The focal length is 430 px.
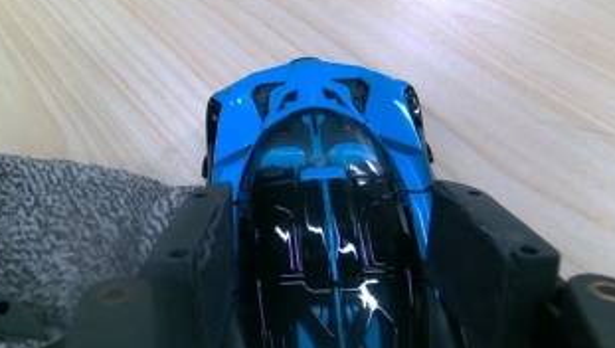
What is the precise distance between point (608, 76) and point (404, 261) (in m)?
0.141

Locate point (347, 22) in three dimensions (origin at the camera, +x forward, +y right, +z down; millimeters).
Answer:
(192, 17, -66)

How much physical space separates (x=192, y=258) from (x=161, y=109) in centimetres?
11.4

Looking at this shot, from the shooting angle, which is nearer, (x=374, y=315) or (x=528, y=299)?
(x=528, y=299)

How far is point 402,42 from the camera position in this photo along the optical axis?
0.184 metres

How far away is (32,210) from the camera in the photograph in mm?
110

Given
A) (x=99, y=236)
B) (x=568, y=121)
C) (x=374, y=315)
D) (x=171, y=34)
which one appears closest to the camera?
(x=374, y=315)

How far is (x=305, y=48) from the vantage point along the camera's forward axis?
18.3 cm

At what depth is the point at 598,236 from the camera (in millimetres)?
134

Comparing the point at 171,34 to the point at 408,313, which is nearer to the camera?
the point at 408,313

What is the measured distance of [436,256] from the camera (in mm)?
89

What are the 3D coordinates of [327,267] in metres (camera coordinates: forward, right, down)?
(0.093, 0.004, 0.020)

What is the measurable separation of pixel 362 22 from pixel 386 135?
0.085 meters

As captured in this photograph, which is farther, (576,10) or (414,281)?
(576,10)

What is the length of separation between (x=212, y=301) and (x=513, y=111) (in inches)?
5.32

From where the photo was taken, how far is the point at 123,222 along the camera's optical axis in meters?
0.118

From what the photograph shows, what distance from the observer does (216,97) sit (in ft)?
0.452

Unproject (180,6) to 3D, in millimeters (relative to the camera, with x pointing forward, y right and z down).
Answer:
(201, -59, -78)

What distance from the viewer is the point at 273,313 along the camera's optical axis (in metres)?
0.089

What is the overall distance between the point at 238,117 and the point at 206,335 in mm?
75

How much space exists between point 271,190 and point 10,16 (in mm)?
186

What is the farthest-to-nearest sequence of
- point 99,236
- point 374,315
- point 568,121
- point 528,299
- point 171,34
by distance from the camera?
point 171,34 > point 568,121 > point 99,236 > point 374,315 > point 528,299

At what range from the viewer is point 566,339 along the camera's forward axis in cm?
6.0
